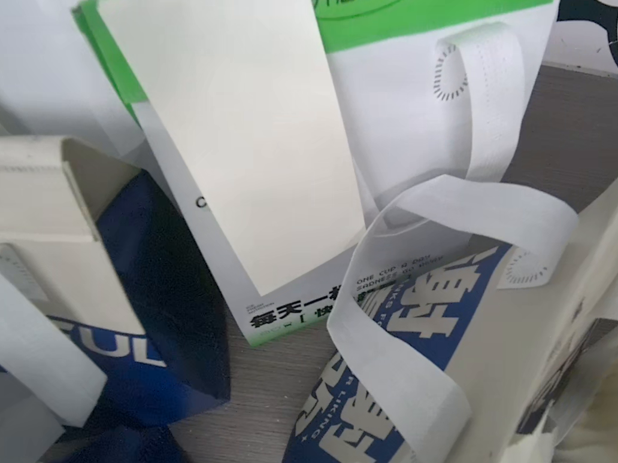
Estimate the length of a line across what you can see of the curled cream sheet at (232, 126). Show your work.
True span ≈ 6.5 cm
Opposite edges: (177, 148), (334, 87)
Span in pixels = √((334 - 177)² + (148 - 87)²) = 168 px
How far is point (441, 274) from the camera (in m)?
0.229
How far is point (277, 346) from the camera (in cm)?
36.2
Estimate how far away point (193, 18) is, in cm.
13.2
